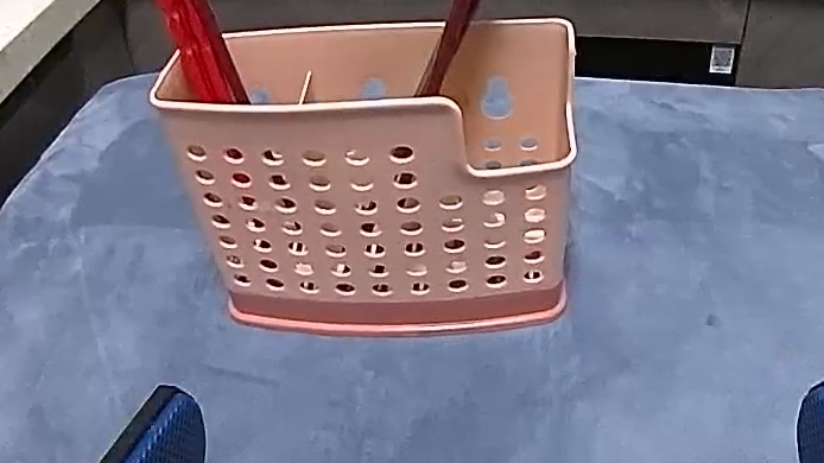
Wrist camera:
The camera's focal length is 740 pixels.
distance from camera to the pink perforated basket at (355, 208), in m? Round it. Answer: 0.32 meters
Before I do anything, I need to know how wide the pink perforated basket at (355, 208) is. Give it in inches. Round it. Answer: 7 inches
